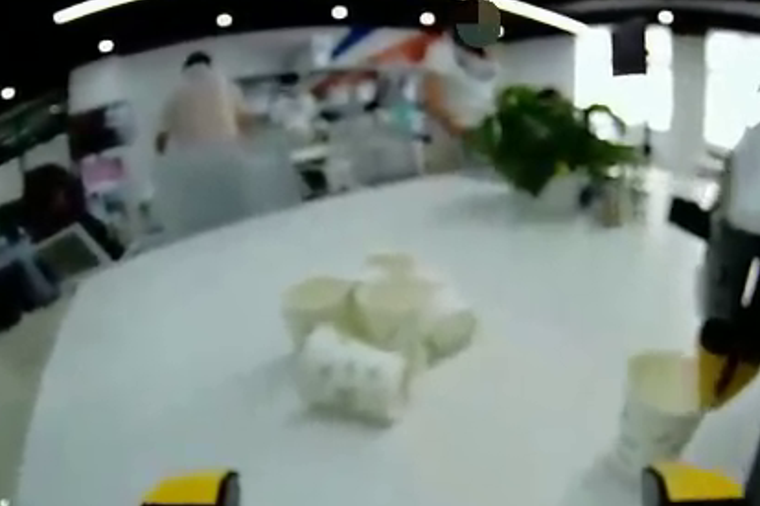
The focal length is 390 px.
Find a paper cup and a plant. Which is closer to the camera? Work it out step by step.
Paper cup: at (315, 300), depth ≈ 36.8 cm
Plant: at (536, 138), depth ≈ 73.6 cm
Compare the depths: 36.8 < 73.6
Answer: paper cup
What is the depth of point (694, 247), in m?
0.696
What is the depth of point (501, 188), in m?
1.192
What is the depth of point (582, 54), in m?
4.752
